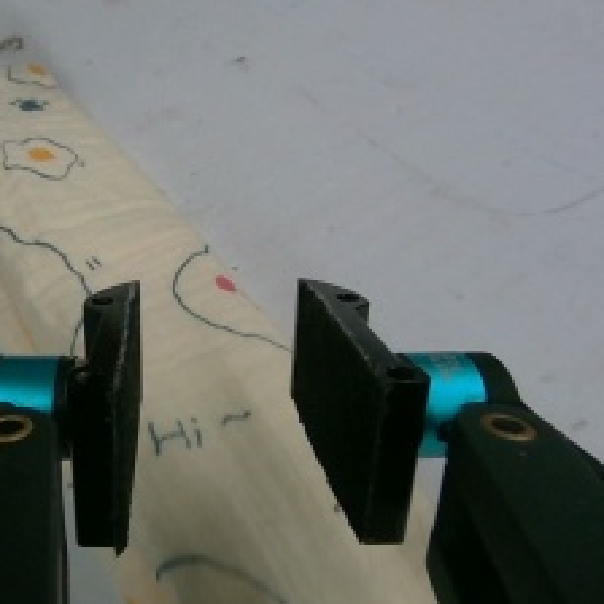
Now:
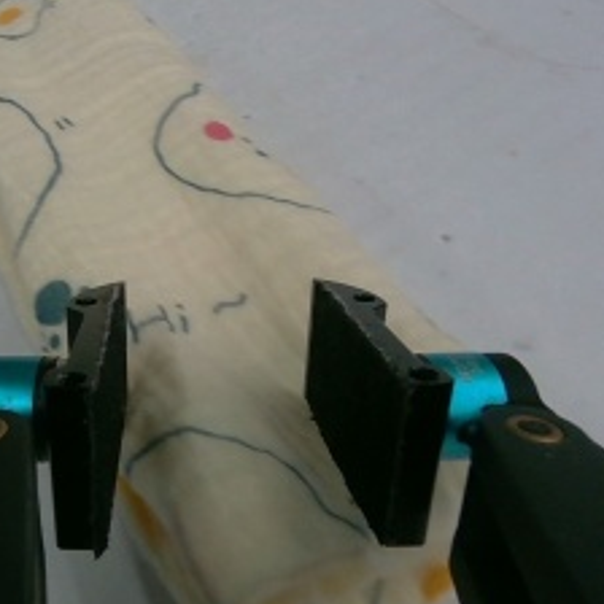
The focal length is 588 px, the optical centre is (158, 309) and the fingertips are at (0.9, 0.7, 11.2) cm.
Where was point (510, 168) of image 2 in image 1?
[458, 310]
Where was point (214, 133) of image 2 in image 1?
[223, 285]
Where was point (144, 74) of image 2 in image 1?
[162, 229]
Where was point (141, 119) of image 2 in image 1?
[162, 266]
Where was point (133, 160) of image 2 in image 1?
[155, 296]
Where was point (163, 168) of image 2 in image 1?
[180, 306]
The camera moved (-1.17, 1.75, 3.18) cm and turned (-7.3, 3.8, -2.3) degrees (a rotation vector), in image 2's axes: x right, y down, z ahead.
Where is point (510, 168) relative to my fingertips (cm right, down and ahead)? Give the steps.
Same point in image 1: (458, 310)
Lens distortion: small
Without the rotation = (458, 310) rotated by (7.3, -3.8, 2.3) degrees = (413, 247)
Disparity in x = 413 - 510 = -97 px
Pixels from centre = 413 - 158 = 255 px
Depth = (focal length * move right - pixels from centre * move ahead) / disparity = (588 * (-1.17) - 255 * 3.18) / (-97) = (-687.96 - 810.9) / (-97) = -1498.86 / (-97) = 15.5 cm
Right of the camera = (x - centre x) * depth / focal length = (510 - 158) * 15.5 / 588 = 9.3 cm
Down from the camera = (y - centre y) * depth / focal length = (168 - 309) * 15.5 / 588 = -3.7 cm
Offset = (right, down, depth) - fingertips = (9.3, -3.7, 15.5) - (0.9, 0.7, 11.2) = (8.4, -4.4, 4.3) cm
Would closing now pinch that exact spot? no
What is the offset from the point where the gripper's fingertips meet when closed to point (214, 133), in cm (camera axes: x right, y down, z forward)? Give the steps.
Same point in image 1: (223, 285)
Lens distortion: small
Without the rotation = (223, 285) rotated by (7.3, -3.8, 2.3) degrees = (187, 211)
Disparity in y = 211 - 133 = 78 px
Pixels from centre = 211 - 309 = -98 px
Depth = (focal length * move down - pixels from centre * move ahead) / disparity = (588 * 1.75 - (-98) * 3.18) / 78 = (1029 - (-311.64)) / 78 = 1340.64 / 78 = 17.2 cm
Right of the camera = (x - centre x) * depth / focal length = (214 - 158) * 17.2 / 588 = 1.6 cm
Down from the camera = (y - centre y) * depth / focal length = (133 - 309) * 17.2 / 588 = -5.1 cm
Offset = (right, down, depth) - fingertips = (1.6, -5.1, 17.2) - (0.9, 0.7, 11.2) = (0.7, -5.8, 6.0) cm
Would closing now pinch that exact spot? no
